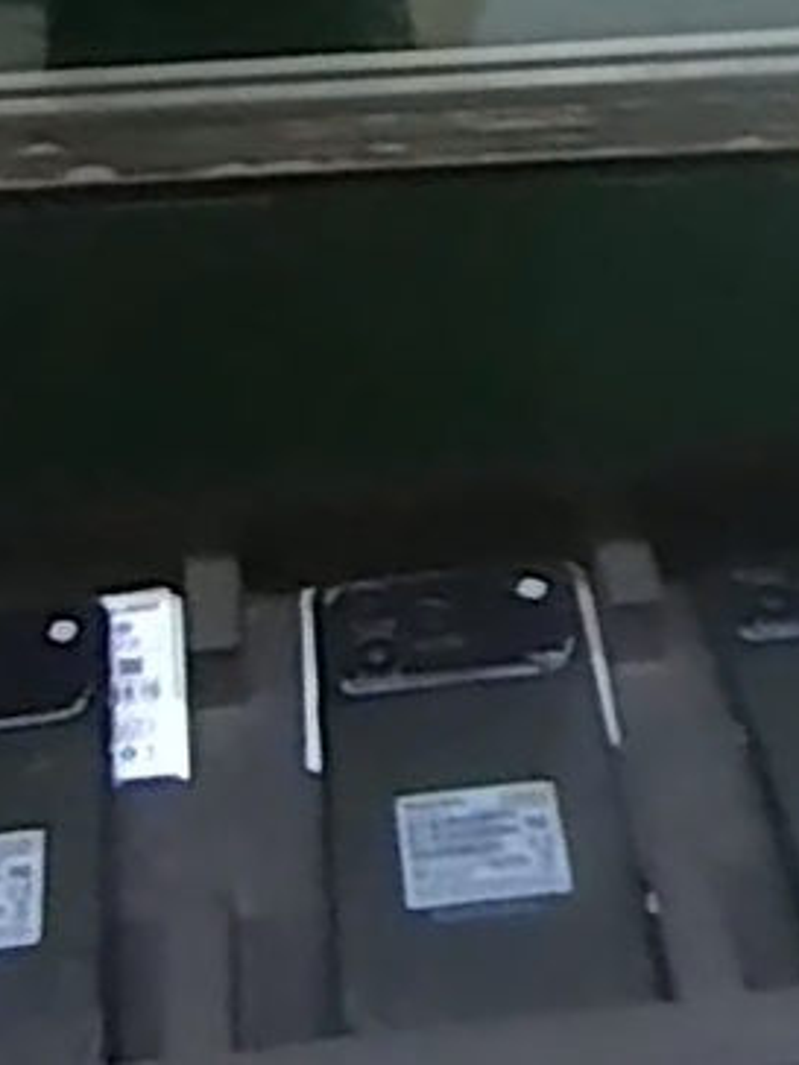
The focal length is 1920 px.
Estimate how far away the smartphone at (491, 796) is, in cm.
49.2
